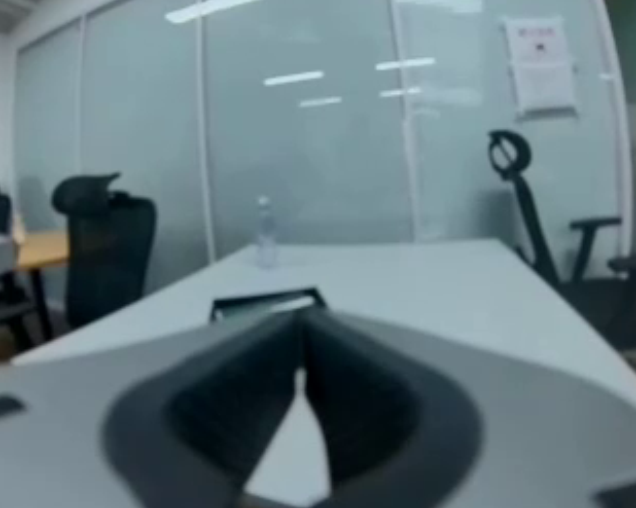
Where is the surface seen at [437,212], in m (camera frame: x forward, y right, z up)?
(1.391, 0.555, 0.174)

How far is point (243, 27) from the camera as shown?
1311mm

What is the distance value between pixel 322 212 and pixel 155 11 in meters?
1.660

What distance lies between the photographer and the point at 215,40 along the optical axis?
1.364m

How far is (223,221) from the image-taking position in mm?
1643

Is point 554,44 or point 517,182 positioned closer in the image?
point 517,182

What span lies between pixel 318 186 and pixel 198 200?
0.695 metres

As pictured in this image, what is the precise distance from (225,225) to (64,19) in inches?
87.24

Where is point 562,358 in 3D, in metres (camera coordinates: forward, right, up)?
(0.429, 0.376, -0.185)

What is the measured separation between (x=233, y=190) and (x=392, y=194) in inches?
32.21

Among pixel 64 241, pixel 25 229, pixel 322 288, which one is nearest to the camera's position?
pixel 322 288

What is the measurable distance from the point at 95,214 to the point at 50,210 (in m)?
1.850

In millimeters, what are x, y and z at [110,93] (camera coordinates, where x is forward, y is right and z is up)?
(1603, -1405, 992)

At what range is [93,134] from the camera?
1.715m

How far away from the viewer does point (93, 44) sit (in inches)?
60.47

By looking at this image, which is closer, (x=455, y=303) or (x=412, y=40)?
(x=455, y=303)

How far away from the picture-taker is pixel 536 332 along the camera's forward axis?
51.4 centimetres

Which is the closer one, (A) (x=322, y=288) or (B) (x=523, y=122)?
(A) (x=322, y=288)

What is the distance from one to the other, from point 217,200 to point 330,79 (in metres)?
0.885

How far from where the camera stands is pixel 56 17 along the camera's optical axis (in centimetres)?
157.0

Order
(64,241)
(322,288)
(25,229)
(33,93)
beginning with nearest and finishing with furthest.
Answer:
1. (322,288)
2. (64,241)
3. (33,93)
4. (25,229)

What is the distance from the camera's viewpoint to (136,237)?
0.927 metres

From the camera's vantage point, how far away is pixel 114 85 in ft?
5.183
